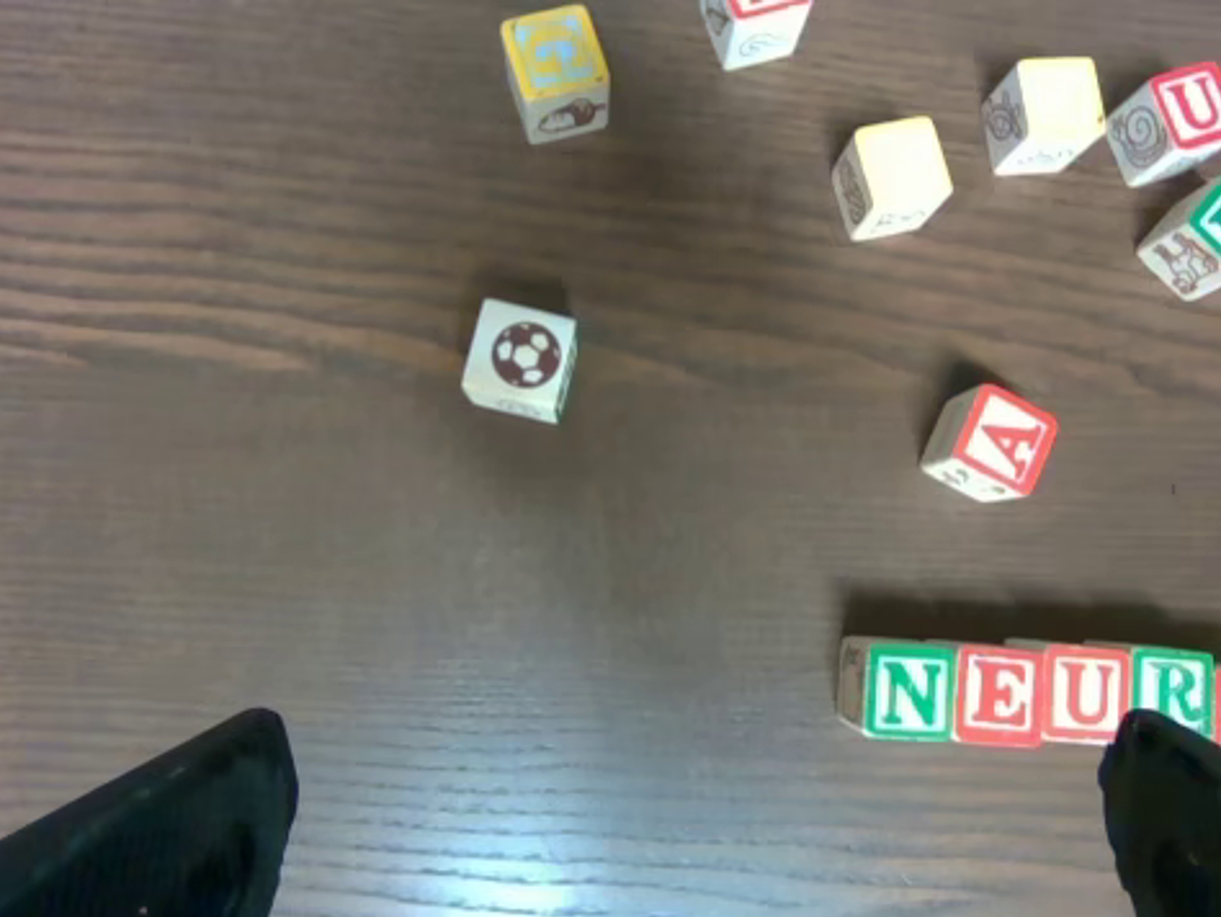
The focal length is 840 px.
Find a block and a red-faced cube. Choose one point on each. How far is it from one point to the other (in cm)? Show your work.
Block: pixel (549, 42), depth ≈ 27.8 cm
Red-faced cube: pixel (998, 434), depth ≈ 27.9 cm
Difference across the image ≈ 19.8 cm
Depth difference = 27.9 − 27.8 = 0.1 cm
Total distance = √(difference across the image² + depth difference²) = √(19.8² + 0.1²) = 19.8 cm
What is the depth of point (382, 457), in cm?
28.4
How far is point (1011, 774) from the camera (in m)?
0.29
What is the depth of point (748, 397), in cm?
30.2
